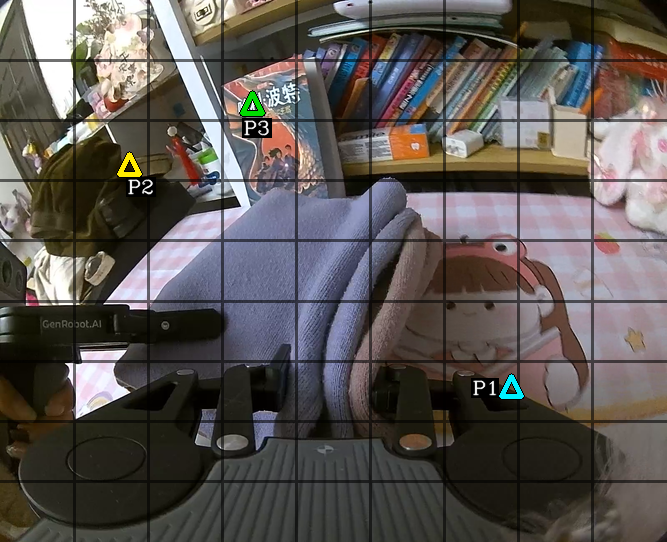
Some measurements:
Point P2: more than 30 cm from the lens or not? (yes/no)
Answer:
Yes
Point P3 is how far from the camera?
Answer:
40.8 cm
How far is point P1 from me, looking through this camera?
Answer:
19.1 cm
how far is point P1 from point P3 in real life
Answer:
47.4 cm
